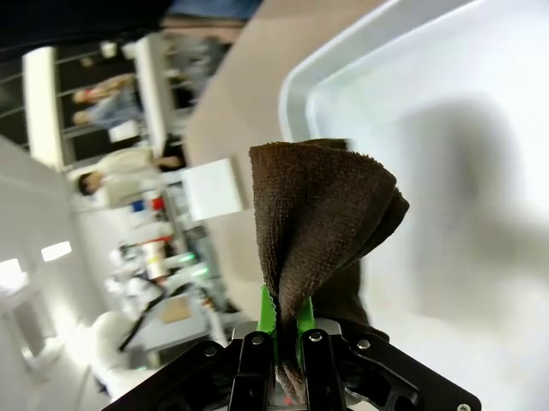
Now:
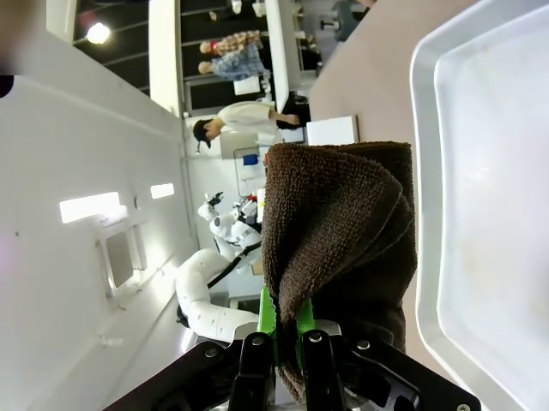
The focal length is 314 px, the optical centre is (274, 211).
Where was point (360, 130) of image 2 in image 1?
[237, 171]
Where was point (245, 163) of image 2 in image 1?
[133, 210]
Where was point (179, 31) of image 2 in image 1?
[55, 80]
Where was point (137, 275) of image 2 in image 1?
[51, 343]
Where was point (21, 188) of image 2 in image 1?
out of view
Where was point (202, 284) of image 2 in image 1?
[113, 350]
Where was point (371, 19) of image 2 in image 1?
[236, 55]
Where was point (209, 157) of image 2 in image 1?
[96, 209]
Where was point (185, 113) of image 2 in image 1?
[65, 167]
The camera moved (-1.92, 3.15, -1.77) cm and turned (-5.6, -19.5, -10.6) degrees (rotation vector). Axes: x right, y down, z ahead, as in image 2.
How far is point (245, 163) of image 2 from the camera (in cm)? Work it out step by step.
Match in image 1: (133, 210)
Lens distortion: too large to triangulate
Depth by eye ~ 514.4 cm
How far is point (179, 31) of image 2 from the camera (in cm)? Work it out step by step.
Match in image 1: (55, 80)
Lens distortion: too large to triangulate
Depth by eye ~ 461.5 cm
